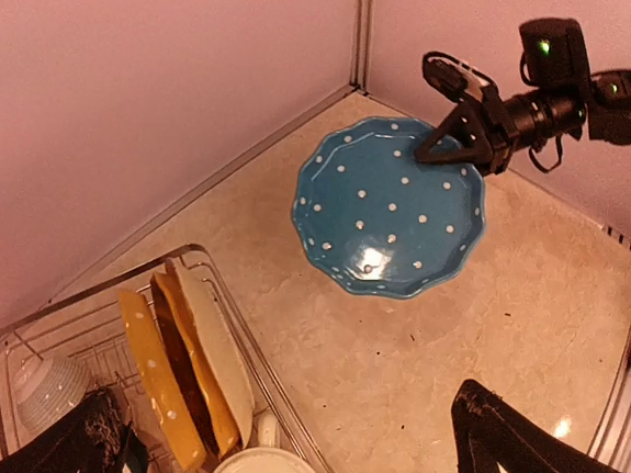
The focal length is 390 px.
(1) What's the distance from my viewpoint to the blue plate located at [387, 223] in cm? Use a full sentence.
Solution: From the viewpoint of this photo, the blue plate located at [387, 223] is 37.0cm away.
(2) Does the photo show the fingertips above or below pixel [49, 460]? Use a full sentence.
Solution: In the photo, the fingertips are above pixel [49, 460].
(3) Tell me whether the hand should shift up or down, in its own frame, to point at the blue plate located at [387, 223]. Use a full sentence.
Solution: For pointing at the blue plate located at [387, 223], the required vertical shift in the end effector's frame is down.
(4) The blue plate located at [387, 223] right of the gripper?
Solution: Yes.
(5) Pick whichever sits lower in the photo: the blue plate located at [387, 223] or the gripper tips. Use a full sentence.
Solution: In the photo, the gripper tips appear lower than the blue plate located at [387, 223].
